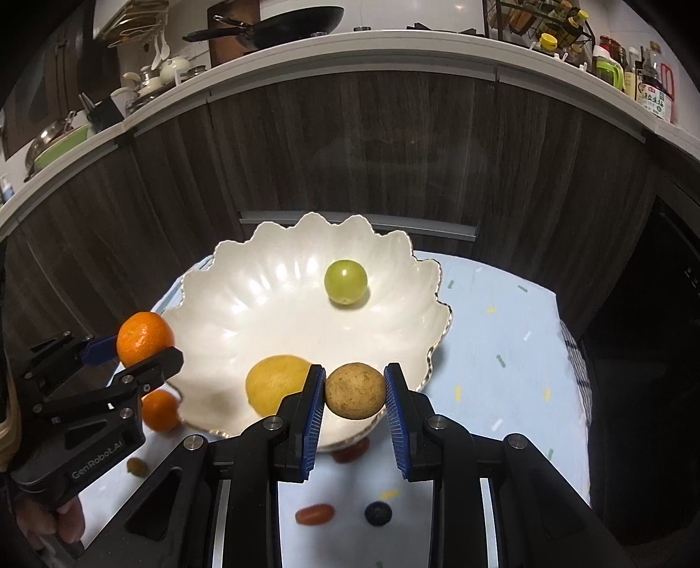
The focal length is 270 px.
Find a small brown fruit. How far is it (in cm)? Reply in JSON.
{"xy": [355, 389], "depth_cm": 10.4}
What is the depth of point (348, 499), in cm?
17.3
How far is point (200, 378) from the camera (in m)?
0.22
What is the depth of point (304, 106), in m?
0.41
